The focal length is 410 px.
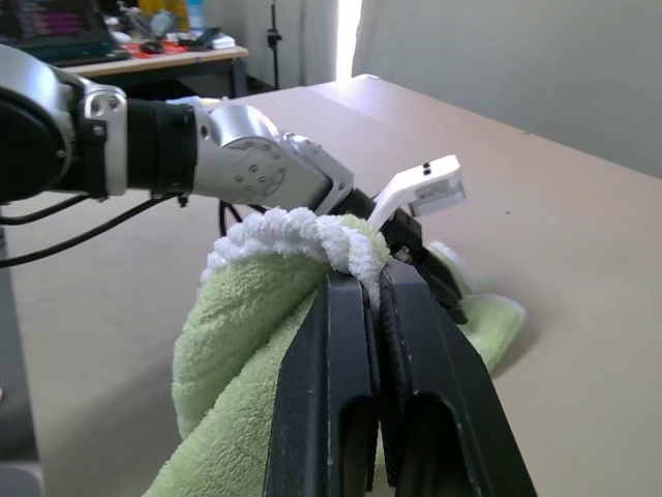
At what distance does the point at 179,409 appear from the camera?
0.12m

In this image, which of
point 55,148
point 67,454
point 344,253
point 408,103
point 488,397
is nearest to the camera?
point 488,397

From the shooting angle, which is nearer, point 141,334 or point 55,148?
point 55,148

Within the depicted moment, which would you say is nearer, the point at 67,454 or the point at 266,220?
the point at 266,220

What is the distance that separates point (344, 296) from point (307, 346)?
0.038 feet

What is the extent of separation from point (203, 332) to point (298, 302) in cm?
2.7

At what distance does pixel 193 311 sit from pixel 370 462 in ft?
0.23

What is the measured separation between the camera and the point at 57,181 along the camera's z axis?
0.717 ft

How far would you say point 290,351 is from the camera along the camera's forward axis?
0.07 meters

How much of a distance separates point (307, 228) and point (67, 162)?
182 mm

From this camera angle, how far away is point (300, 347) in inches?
2.72

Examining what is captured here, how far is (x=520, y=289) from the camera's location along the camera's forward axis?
0.39 meters

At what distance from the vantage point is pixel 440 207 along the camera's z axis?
0.30 metres

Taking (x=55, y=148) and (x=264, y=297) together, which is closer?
(x=264, y=297)

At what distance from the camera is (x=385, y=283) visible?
8.0 cm

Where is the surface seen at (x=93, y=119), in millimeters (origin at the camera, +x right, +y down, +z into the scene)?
(-128, -70, 218)

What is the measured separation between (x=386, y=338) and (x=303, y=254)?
3.5 cm

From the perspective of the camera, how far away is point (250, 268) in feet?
0.34

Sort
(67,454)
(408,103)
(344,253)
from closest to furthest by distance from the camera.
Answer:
(344,253) → (67,454) → (408,103)

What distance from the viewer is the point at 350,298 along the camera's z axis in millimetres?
74

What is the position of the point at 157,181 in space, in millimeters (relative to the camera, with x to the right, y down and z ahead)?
(-104, -40, 245)

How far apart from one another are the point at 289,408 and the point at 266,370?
0.154ft

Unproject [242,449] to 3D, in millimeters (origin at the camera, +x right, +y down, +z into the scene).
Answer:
(-21, 49, 97)
